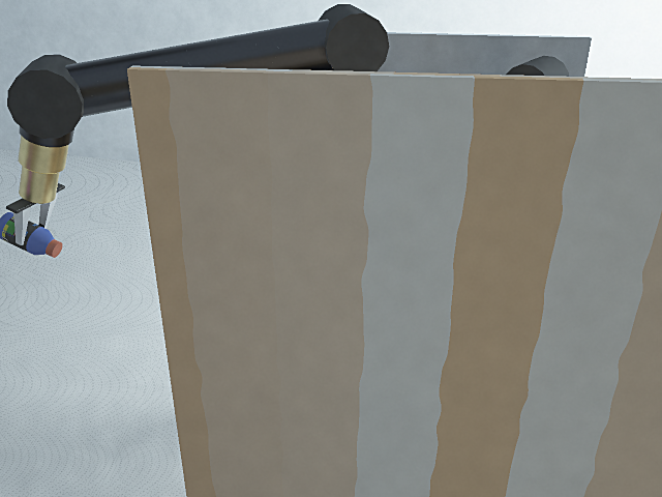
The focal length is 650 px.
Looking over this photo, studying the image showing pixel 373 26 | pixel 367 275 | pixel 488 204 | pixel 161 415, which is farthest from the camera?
pixel 161 415

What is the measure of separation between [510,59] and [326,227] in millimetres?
1124

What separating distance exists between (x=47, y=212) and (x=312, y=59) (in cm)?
54.5

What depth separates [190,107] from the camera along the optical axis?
80.2 centimetres

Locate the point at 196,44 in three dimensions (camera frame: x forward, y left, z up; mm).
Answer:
(1037, 217, 328)

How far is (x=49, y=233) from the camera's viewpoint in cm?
114.7

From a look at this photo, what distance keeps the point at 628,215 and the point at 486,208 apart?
0.584 ft

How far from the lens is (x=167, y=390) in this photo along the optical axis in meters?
2.46

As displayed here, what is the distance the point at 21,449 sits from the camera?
218.5 centimetres

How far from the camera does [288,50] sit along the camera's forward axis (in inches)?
41.13

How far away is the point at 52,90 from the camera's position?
3.166 ft

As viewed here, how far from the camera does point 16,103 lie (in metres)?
0.96

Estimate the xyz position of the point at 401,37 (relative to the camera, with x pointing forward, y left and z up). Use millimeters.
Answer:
(1748, -192, 569)

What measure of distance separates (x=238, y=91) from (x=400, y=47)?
1.08 metres

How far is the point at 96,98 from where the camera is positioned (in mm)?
1004

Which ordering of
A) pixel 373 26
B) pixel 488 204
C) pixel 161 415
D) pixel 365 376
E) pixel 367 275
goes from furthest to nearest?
1. pixel 161 415
2. pixel 373 26
3. pixel 365 376
4. pixel 367 275
5. pixel 488 204

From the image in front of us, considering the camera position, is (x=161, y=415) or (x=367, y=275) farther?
(x=161, y=415)

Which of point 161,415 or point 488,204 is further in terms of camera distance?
point 161,415

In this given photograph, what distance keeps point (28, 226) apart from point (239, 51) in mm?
485

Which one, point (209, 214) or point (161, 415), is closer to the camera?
point (209, 214)

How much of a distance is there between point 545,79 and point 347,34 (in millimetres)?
392

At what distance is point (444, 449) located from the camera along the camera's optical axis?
40.59 inches

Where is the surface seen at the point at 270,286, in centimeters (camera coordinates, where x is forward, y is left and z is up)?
(91.4, 8.6, -5.3)
